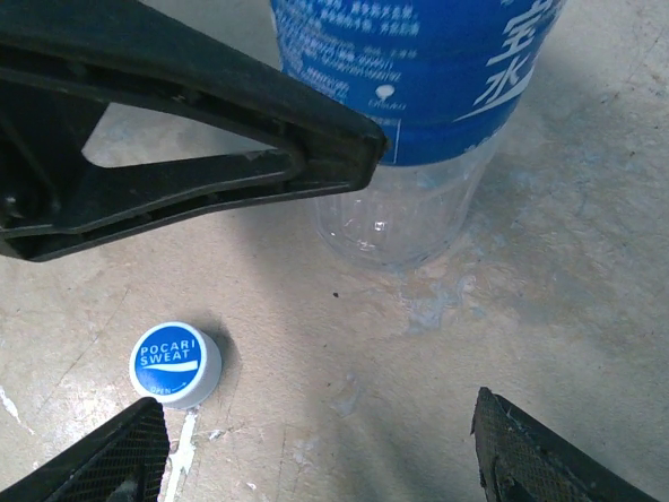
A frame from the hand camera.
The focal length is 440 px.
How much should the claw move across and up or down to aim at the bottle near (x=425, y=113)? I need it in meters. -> 0.021 m right / 0.060 m up.
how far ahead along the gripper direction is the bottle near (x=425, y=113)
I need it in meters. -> 0.022 m.
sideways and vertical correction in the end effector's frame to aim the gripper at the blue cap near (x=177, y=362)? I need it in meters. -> 0.049 m left / 0.027 m down.
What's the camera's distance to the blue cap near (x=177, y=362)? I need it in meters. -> 0.155 m.
